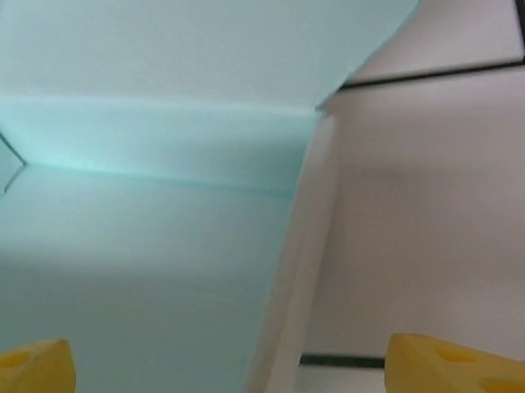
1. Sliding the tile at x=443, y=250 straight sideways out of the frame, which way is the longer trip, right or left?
left
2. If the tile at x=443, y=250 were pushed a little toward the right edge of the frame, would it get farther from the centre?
yes
